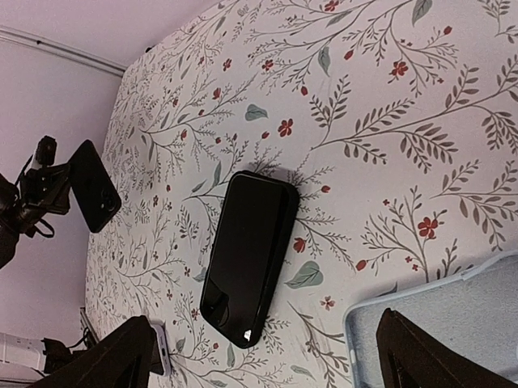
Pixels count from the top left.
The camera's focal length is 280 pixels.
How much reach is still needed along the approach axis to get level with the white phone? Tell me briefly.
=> 11.5cm along the approach axis.
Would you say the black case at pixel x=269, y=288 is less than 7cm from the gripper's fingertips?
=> No
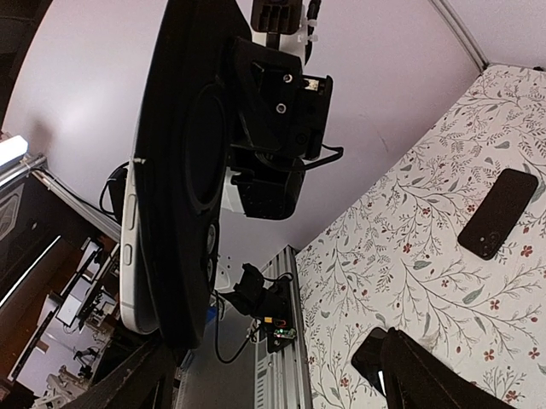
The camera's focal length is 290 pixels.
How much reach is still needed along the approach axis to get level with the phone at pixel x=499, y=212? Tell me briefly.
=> 22.5cm along the approach axis.
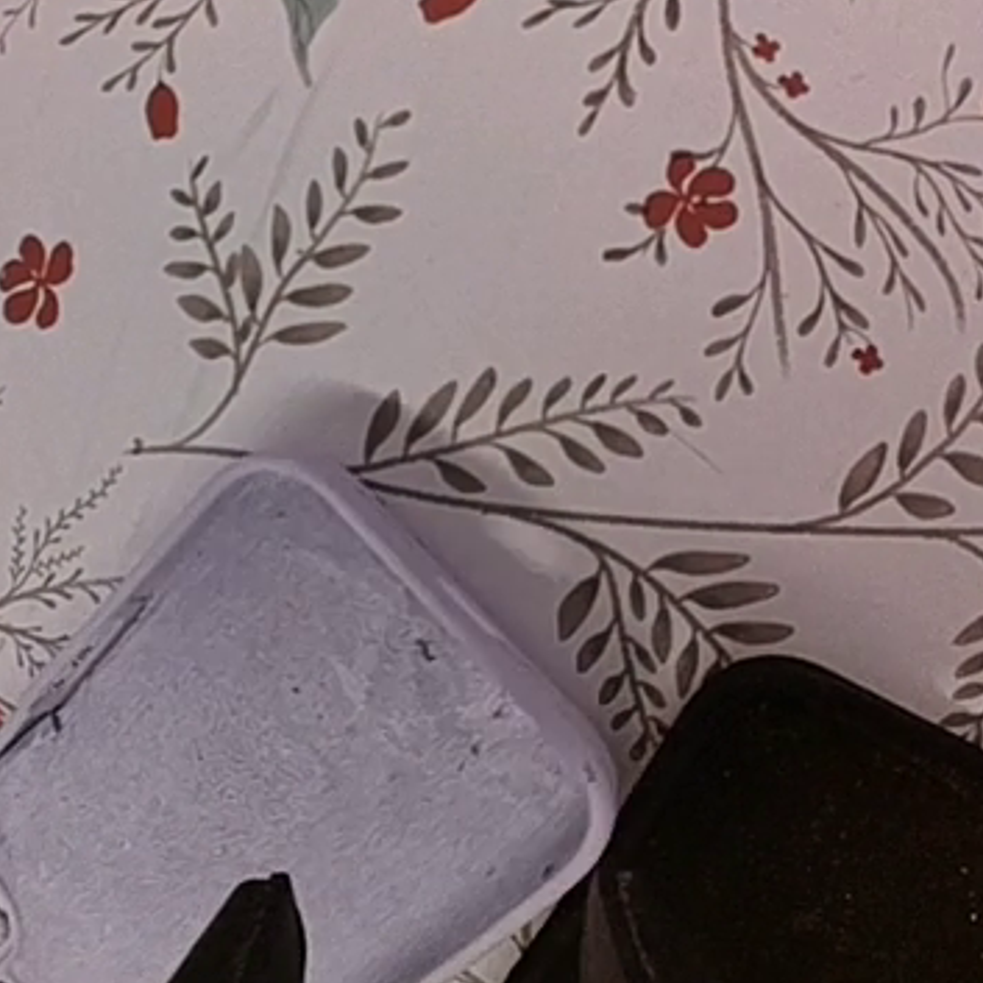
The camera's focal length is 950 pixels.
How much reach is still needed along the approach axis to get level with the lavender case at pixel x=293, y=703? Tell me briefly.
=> 4.4cm along the approach axis.
